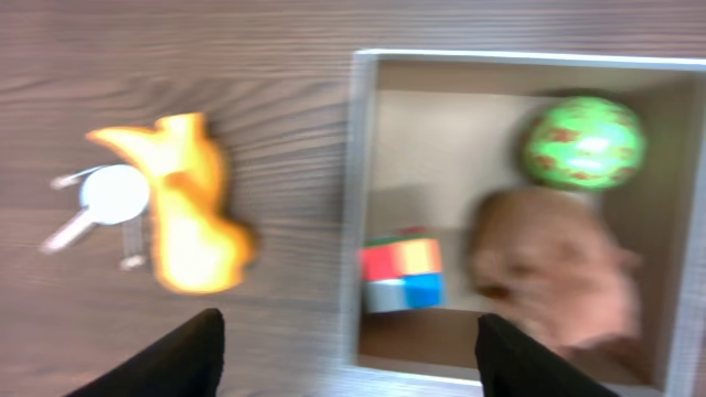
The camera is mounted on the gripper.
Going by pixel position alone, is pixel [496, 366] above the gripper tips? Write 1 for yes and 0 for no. 0
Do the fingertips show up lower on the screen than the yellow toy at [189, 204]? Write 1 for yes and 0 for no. 1
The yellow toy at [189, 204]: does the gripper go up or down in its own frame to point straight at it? down
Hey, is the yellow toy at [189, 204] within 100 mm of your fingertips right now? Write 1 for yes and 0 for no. 0
